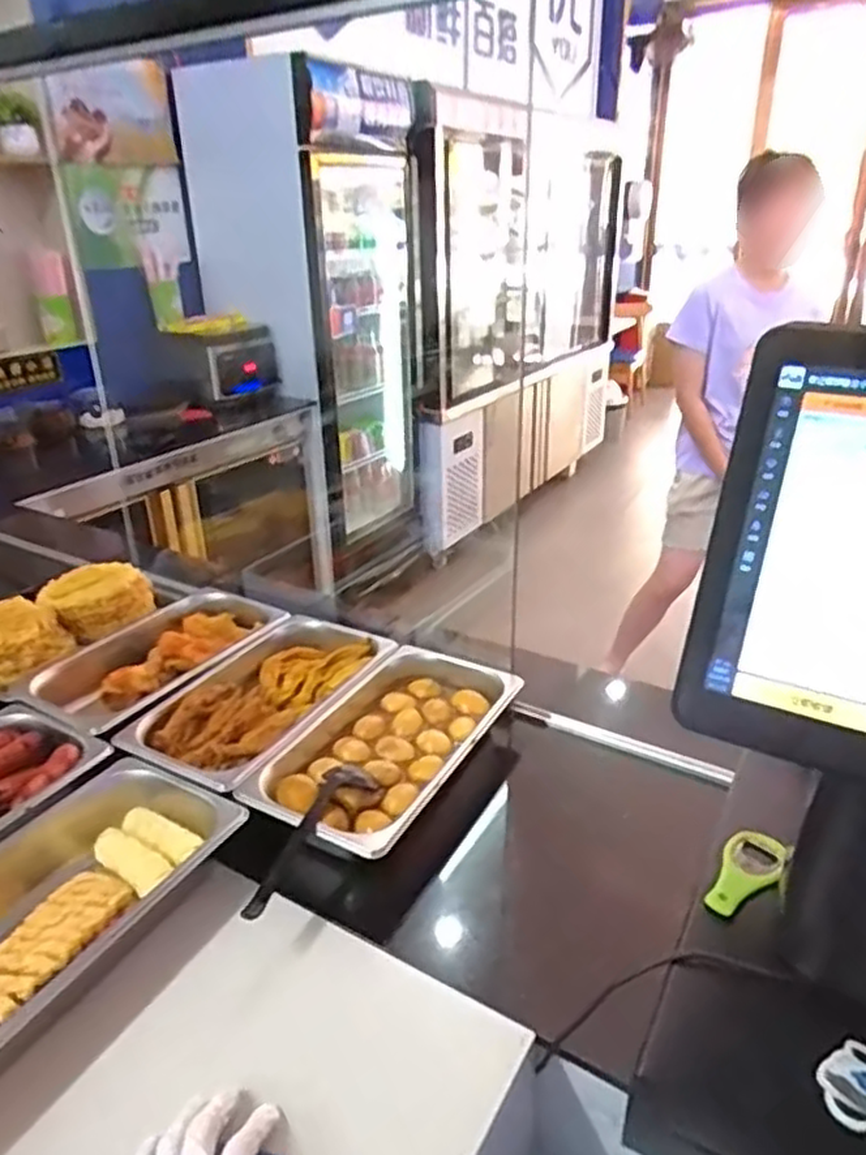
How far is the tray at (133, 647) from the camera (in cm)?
99.6
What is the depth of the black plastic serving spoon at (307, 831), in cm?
68.8
